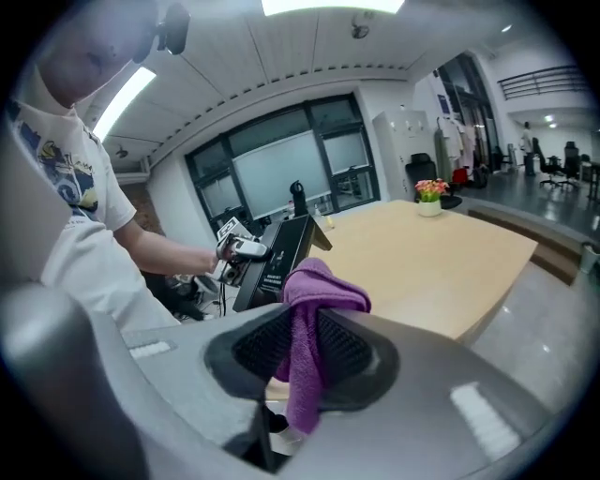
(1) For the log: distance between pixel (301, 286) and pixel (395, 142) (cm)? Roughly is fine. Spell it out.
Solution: Two hundred thirty-one centimetres
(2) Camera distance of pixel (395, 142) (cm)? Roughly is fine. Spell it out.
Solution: One hundred fifty-two centimetres
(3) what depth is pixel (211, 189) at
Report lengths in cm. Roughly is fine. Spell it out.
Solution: Two hundred thirty-six centimetres
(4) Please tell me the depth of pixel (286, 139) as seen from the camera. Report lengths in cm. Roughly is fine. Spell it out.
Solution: Two hundred sixteen centimetres
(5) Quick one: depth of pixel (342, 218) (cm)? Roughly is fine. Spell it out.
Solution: One hundred centimetres
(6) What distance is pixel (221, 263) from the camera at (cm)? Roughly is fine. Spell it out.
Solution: Thirty centimetres
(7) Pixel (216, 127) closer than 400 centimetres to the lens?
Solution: Yes
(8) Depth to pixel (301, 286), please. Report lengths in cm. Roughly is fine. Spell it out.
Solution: Ten centimetres
